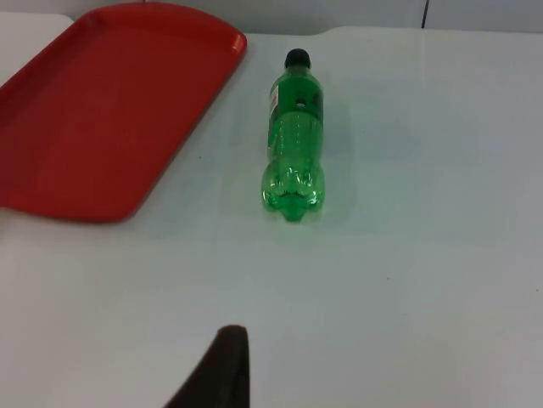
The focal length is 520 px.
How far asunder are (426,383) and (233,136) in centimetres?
33.5

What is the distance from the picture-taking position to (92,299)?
45.8cm

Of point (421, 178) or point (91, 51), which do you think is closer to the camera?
point (421, 178)

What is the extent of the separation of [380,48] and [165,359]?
49.3 cm

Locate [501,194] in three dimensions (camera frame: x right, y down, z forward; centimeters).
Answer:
(22.9, -2.4, 51.6)

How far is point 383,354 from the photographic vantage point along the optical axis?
41.2cm

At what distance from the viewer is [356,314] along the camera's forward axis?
0.436 metres

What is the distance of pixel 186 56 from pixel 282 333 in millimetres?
430

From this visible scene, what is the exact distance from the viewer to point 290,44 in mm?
711

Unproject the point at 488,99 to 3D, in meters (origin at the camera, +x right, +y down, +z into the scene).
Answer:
(0.256, -0.140, 0.613)

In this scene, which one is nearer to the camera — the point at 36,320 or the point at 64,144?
the point at 36,320

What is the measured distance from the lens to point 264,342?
423 mm

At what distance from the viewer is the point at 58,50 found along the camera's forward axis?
0.703m

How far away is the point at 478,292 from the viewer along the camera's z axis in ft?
1.458

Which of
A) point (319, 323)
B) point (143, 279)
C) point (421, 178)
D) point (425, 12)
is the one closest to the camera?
point (319, 323)

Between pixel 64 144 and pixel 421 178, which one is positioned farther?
pixel 64 144

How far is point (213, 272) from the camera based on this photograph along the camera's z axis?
1.545 feet

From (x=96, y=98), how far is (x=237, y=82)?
0.579 ft

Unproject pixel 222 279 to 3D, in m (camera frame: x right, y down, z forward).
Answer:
(-0.043, 0.054, 0.465)

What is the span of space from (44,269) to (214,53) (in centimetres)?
36.9

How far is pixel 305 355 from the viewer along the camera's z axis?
1.357ft

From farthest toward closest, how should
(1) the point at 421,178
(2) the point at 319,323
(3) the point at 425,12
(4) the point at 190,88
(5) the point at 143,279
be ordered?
(3) the point at 425,12
(4) the point at 190,88
(1) the point at 421,178
(5) the point at 143,279
(2) the point at 319,323

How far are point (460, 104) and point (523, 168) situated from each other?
4.59 inches
